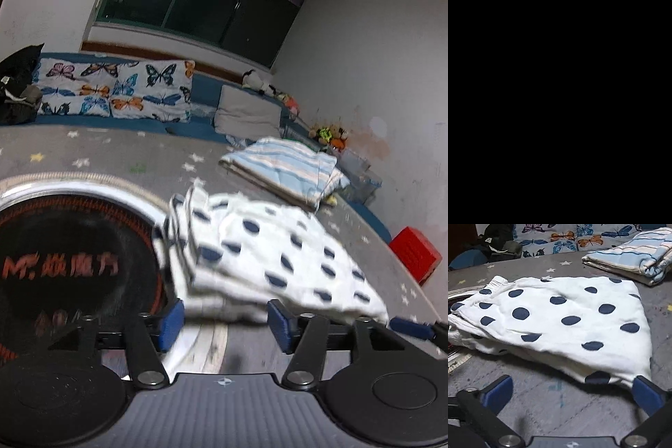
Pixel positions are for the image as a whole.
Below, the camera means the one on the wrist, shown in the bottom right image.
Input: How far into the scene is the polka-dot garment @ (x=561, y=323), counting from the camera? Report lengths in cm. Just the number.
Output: 22.9
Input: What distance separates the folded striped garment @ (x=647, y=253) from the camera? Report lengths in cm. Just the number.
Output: 33.5
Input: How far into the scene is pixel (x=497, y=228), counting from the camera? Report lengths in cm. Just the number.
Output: 176.4
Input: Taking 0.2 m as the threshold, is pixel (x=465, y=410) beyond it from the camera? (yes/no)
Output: no
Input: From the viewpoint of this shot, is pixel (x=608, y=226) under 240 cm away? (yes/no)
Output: yes
